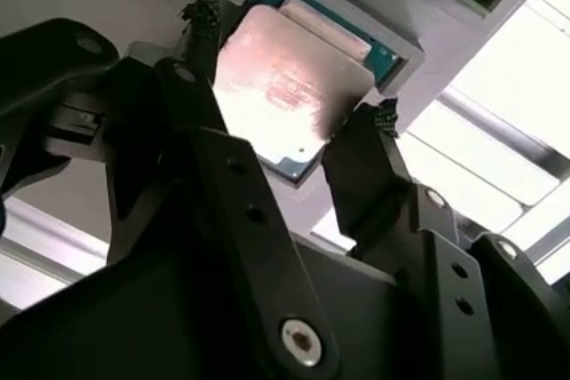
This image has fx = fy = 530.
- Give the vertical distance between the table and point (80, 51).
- 6.3 cm
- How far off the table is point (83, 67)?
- 6.8 cm
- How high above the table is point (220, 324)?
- 11.3 cm
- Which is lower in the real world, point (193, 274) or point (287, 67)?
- point (287, 67)
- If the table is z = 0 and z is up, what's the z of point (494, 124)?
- 0.0 cm
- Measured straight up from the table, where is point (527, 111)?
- 0.0 cm
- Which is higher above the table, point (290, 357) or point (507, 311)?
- point (290, 357)
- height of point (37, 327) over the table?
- 12.0 cm
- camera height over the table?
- 15.8 cm
